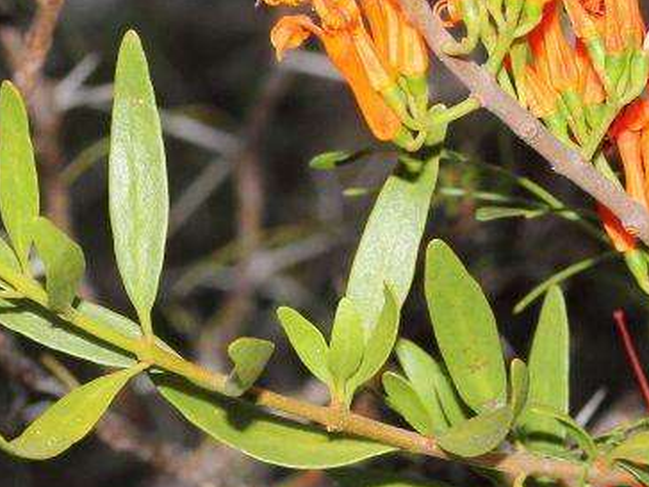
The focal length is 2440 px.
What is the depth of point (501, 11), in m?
0.33
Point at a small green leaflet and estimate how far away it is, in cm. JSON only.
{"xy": [136, 181], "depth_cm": 33.7}
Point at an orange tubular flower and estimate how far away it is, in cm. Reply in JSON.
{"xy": [357, 24], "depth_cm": 33.4}
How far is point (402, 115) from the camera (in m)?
0.34
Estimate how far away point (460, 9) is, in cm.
33.2
